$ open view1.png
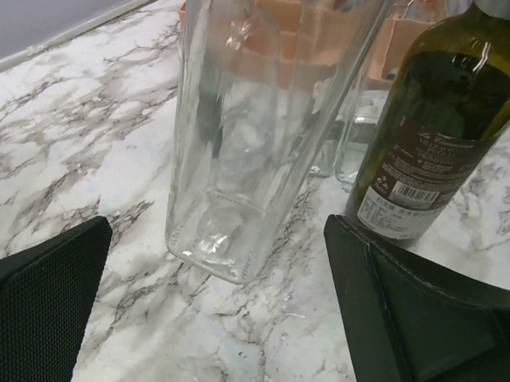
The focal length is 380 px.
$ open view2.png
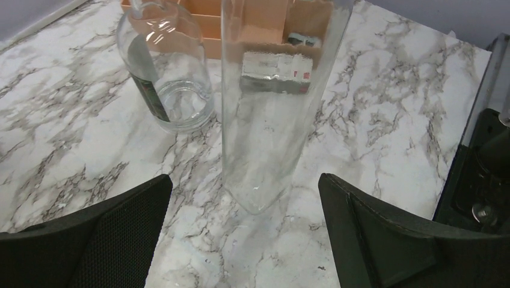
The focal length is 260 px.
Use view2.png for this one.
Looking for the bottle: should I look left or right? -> left
